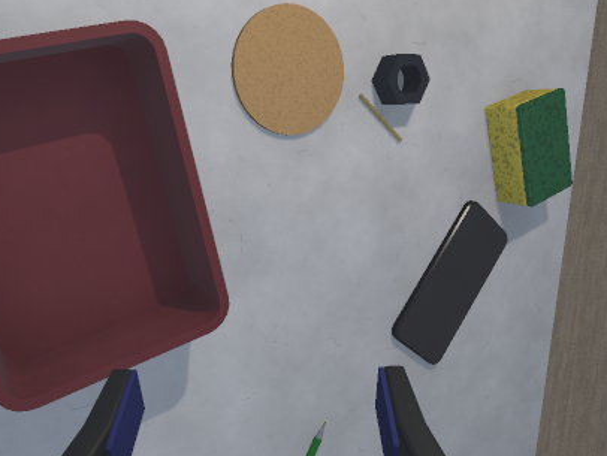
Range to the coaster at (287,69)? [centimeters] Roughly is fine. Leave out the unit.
39

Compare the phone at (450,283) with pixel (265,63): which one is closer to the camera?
pixel (265,63)

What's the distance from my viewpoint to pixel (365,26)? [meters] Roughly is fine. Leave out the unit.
0.43

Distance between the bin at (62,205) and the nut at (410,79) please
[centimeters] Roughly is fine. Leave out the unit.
28

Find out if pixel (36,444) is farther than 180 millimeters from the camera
Yes.

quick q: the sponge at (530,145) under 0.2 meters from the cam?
No.

